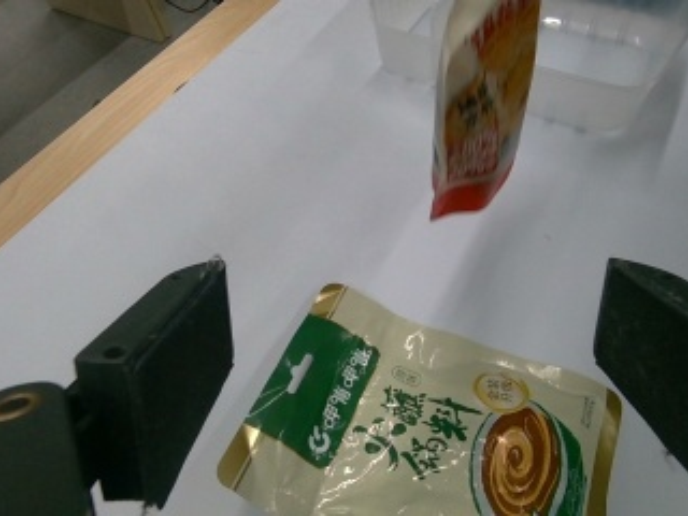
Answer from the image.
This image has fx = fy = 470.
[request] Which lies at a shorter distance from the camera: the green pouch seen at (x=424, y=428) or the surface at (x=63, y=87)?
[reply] the green pouch seen at (x=424, y=428)
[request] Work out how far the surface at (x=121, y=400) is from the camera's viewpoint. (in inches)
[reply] 2.5 inches
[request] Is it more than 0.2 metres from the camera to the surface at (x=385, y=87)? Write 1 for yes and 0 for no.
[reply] 1
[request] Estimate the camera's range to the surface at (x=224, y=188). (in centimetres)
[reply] 36.3 centimetres
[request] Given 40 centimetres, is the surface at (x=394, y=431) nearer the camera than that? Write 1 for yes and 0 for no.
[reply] 1
